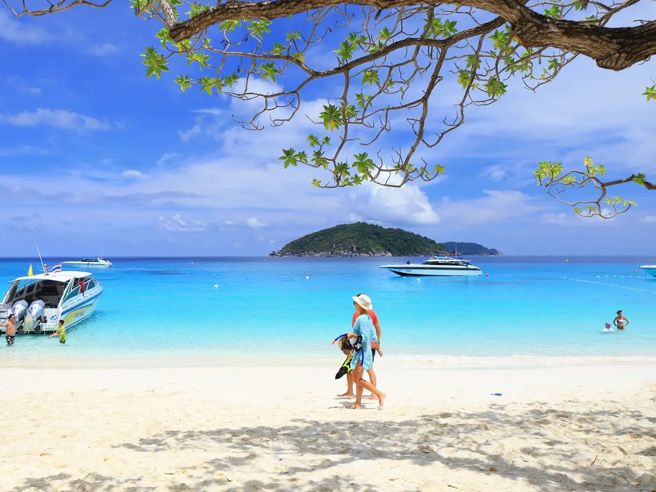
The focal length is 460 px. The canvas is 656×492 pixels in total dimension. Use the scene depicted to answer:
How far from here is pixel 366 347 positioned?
6.77 m

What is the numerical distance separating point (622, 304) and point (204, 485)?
3213 centimetres

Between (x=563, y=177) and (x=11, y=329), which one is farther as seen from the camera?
(x=11, y=329)

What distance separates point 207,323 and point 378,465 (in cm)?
1737

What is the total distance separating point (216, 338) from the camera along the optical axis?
17248 mm

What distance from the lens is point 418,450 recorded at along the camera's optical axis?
504 cm

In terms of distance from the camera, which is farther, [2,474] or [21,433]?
[21,433]

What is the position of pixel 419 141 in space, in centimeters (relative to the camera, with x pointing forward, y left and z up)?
(507, -96, 112)

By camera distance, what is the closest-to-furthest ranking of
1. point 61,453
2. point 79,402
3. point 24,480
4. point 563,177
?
point 24,480 → point 61,453 → point 563,177 → point 79,402

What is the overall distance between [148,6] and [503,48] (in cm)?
364

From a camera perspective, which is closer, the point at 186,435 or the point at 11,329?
the point at 186,435

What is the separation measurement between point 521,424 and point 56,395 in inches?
285

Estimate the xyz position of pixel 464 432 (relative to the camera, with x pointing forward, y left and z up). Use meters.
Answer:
(5.73, -1.62, -2.25)

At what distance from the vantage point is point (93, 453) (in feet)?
15.7

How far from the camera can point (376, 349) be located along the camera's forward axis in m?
7.25

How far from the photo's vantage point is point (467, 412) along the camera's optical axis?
6.76 m

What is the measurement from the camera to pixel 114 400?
726 centimetres

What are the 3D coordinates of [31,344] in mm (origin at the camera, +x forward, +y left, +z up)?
(14360, 9659, -3207)

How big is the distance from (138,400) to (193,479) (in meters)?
3.70

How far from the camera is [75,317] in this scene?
1838 centimetres

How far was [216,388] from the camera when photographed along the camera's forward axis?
8.41 meters

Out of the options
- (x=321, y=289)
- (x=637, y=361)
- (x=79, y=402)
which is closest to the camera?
(x=79, y=402)

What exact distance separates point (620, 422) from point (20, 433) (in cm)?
751
